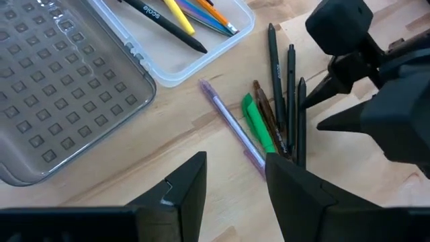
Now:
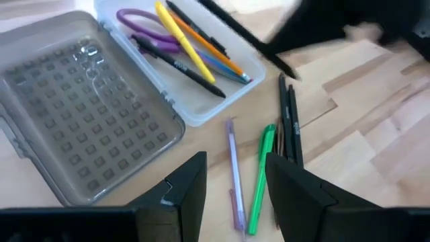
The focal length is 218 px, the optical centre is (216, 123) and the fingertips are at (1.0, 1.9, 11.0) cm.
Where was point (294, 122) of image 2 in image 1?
[286, 82]
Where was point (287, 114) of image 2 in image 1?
[278, 73]
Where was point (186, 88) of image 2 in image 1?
[158, 40]
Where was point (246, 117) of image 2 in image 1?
[231, 76]
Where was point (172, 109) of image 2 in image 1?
[140, 66]
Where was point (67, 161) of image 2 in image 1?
[14, 129]
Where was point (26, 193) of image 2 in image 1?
out of view
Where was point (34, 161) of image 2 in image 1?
out of view
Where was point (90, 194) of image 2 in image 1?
[45, 167]
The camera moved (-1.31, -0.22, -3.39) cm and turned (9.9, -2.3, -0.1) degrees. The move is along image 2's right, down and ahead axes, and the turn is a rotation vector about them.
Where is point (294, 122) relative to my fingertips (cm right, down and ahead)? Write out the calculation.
In image 1: (286, 82)
Lens distortion: small
Without the rotation = (286, 82) rotated by (-9.9, 2.3, 0.1) degrees = (295, 120)
Disparity in y = 120 − 122 = -2 px, too small to triangulate
Estimated depth ≈ 29.9 cm
Right of the camera = (x − centre x) × depth ÷ focal length = (294 − 216) × 29.9 ÷ 218 = 10.7 cm
Down from the camera = (y − centre y) × depth ÷ focal length = (122 − 123) × 29.9 ÷ 218 = -0.1 cm
From the fingertips = (right, down, depth) − fingertips = (10.7, -0.1, 29.9) − (1.0, 1.9, 11.0) = (9.7, -2.0, 18.9) cm
Would closing now pinch that exact spot? no
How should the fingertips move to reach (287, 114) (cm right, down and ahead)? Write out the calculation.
In image 1: (278, 73)
Lens distortion: small
Without the rotation = (278, 73) rotated by (-9.9, 2.3, 0.1) degrees = (286, 111)
Disparity in y = 111 − 114 = -3 px, too small to triangulate
Estimated depth ≈ 30.1 cm
Right of the camera = (x − centre x) × depth ÷ focal length = (287 − 216) × 30.1 ÷ 218 = 9.8 cm
Down from the camera = (y − centre y) × depth ÷ focal length = (114 − 123) × 30.1 ÷ 218 = -1.2 cm
From the fingertips = (right, down, depth) − fingertips = (9.8, -1.2, 30.1) − (1.0, 1.9, 11.0) = (8.8, -3.1, 19.1) cm
Would closing now pinch that exact spot? no
